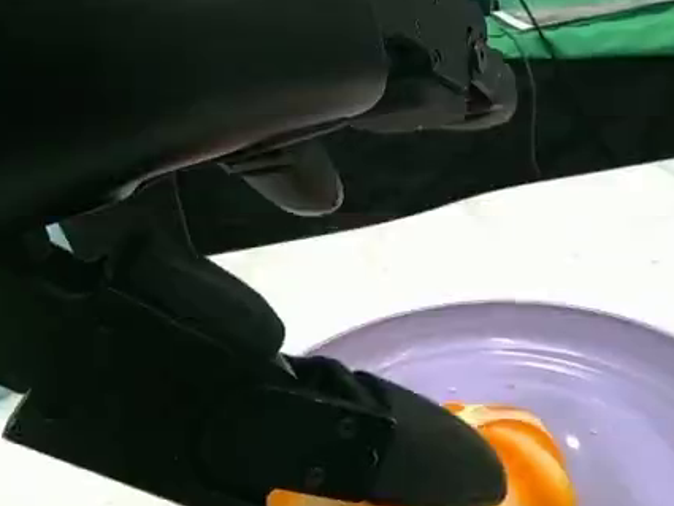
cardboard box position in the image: no cardboard box visible
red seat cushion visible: no
plate (x, y): column 673, row 411
farther from viewpoint the spot at column 647, row 367 vs the spot at column 433, row 332: spot at column 433, row 332
